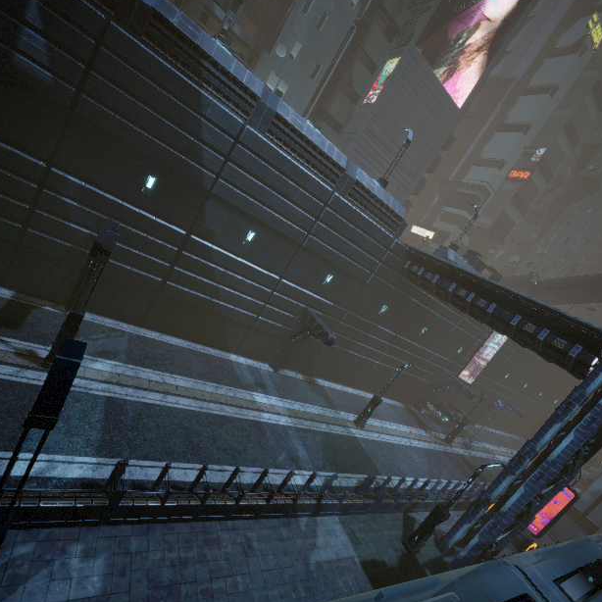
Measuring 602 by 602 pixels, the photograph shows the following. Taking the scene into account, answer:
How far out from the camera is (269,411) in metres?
17.0

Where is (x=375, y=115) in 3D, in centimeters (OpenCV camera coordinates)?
(673, -1691, 2849)

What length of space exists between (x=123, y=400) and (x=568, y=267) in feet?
246

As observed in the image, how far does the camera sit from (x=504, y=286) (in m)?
15.9

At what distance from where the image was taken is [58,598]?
21.9 ft

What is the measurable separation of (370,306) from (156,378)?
15337 millimetres

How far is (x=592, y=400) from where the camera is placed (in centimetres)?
1407

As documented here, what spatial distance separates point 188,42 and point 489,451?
4097 cm

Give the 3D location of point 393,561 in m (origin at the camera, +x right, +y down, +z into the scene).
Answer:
(3.72, 10.46, 12.66)

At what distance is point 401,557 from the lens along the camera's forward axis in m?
13.1

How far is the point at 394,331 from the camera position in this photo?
86.4 ft

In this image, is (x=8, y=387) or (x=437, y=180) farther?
(x=437, y=180)

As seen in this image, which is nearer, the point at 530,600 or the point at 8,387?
the point at 530,600

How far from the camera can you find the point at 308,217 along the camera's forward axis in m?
18.2

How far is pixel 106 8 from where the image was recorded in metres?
11.7

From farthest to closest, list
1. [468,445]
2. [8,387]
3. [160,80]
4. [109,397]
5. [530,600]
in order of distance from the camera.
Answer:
[468,445], [160,80], [109,397], [8,387], [530,600]

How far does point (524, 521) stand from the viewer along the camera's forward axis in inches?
579

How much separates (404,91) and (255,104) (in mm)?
20303

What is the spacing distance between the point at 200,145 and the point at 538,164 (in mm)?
54063

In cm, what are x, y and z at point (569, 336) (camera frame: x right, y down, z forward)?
(1173, 156, 1377)

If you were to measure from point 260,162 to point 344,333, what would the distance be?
1332 centimetres

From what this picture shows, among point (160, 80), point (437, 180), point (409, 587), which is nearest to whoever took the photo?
point (409, 587)

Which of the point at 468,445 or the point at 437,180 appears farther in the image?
the point at 437,180
